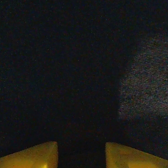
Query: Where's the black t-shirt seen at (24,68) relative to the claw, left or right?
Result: Left.
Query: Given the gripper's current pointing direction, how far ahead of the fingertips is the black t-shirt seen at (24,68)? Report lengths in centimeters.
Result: 1 centimeter.
